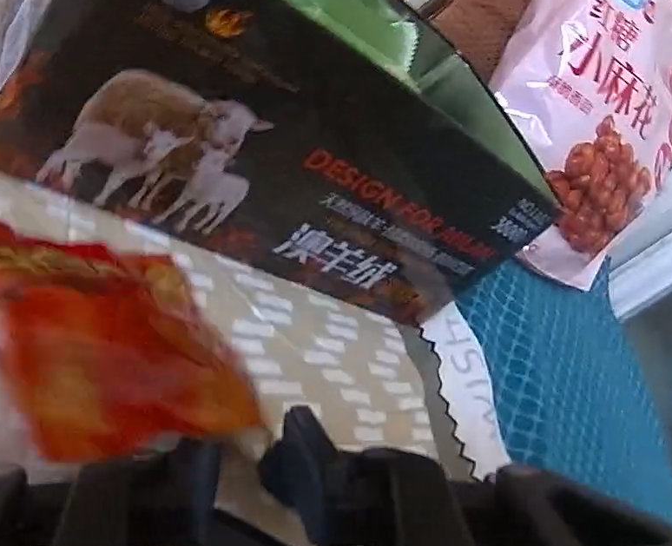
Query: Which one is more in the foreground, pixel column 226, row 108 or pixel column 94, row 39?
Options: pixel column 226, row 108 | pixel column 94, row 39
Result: pixel column 94, row 39
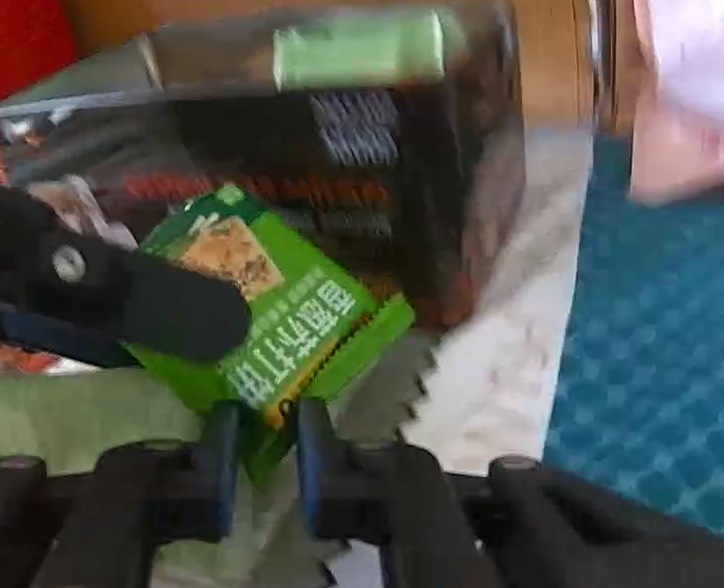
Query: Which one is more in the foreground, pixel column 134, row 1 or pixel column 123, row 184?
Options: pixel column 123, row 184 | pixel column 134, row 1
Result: pixel column 123, row 184
